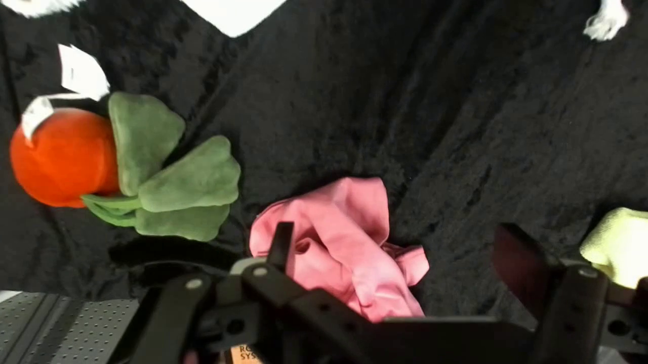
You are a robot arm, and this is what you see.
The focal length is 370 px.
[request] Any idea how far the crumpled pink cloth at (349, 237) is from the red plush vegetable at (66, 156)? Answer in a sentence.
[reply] The distance separating the crumpled pink cloth at (349, 237) and the red plush vegetable at (66, 156) is roughly 8.5 in.
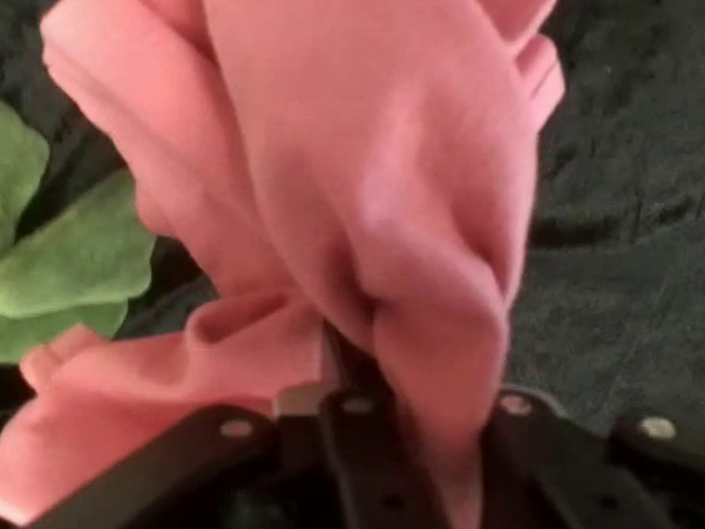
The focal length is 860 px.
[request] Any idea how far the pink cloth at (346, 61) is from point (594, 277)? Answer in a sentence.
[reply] The distance separating the pink cloth at (346, 61) and point (594, 277) is roughly 14.1 in.
